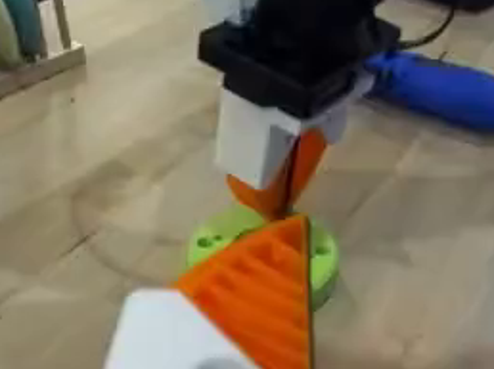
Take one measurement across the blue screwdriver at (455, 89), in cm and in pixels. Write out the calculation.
Physical size: about 4.6 cm
Edge pixels: (445, 122), (463, 67)
Size in the image = sqrt((463 - 445)^2 + (122 - 67)^2) = 58 px
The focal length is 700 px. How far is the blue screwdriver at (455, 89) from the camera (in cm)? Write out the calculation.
Distance from the camera = focal length * physical size / size in the image = 700 * 4.6 / 58 = 55.5 cm
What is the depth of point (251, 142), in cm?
35.6
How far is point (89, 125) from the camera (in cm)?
55.2
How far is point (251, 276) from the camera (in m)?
0.159
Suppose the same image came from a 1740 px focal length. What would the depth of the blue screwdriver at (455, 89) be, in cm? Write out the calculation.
Distance from the camera = focal length * physical size / size in the image = 1740 * 4.6 / 58 = 138.0 cm
